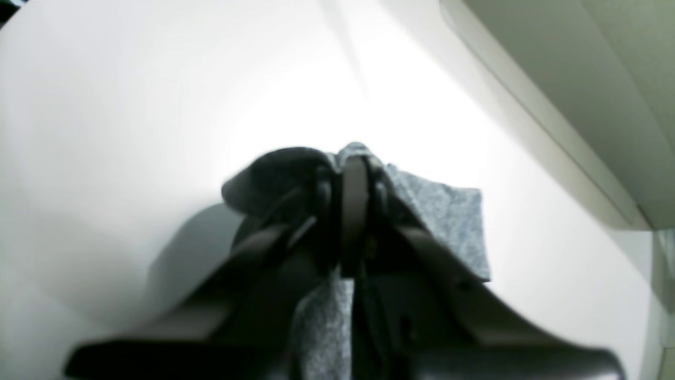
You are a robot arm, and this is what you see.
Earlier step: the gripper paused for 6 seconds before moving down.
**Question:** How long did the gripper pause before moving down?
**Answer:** 6 seconds

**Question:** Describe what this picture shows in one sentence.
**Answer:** A dark gripper reaches over a crumpled grey-blue cloth lying on a white surface, with a pale raised edge at the upper right.

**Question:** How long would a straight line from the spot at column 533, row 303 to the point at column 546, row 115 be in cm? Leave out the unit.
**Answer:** 27.9

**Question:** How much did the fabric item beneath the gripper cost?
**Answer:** I can't tell its price from the photo.

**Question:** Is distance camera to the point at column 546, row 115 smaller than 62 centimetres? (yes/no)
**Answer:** yes

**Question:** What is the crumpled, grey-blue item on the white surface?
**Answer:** A piece of cloth

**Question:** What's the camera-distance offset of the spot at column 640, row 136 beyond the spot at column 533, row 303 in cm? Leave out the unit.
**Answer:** 10.0

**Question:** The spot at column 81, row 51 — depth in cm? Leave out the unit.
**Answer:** 18.0

